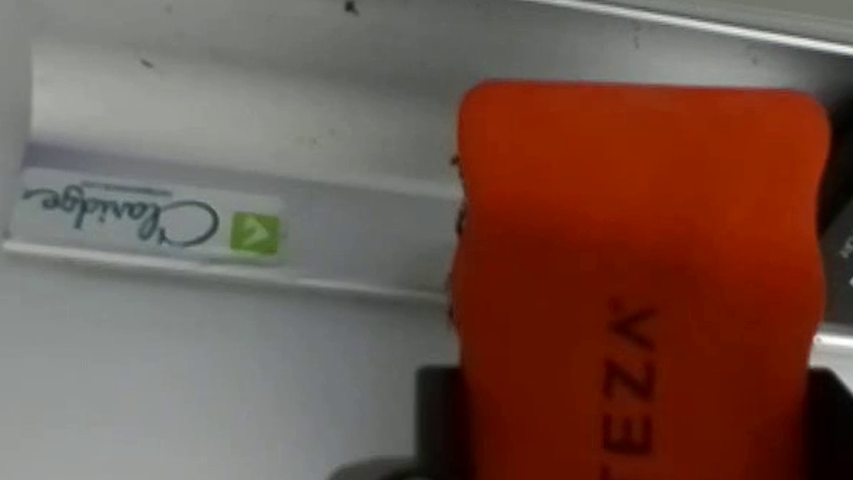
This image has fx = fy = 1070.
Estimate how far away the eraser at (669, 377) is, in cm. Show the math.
Physical size ≈ 5.0 cm
Opposite edges: (462, 373), (805, 380)
Size in the image = √((805 - 462)² + (380 - 373)²) = 343 px
Distance from the camera = focal length · physical size / size in the image = 1070 · 5.0 / 343 = 15.6 cm
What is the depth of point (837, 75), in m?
0.20
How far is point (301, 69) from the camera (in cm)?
20.0
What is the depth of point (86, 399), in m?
0.22
